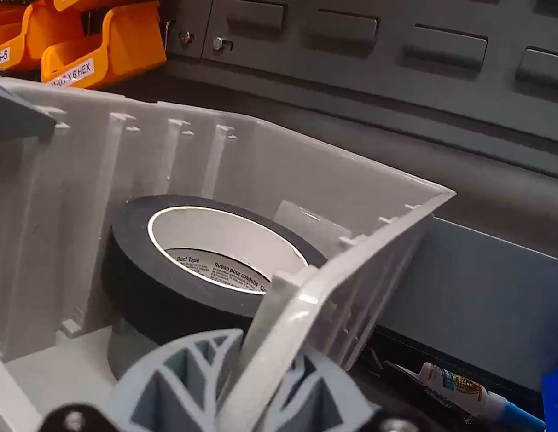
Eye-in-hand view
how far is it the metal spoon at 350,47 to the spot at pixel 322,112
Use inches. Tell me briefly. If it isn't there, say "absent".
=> absent
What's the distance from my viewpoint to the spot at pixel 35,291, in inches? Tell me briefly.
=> Looking through the camera, the spot at pixel 35,291 is about 7.6 in away.
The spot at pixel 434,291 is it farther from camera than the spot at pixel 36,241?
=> yes
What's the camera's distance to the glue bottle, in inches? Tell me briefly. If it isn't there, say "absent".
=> The estimated depth of the glue bottle from the camera is 14.1 in.
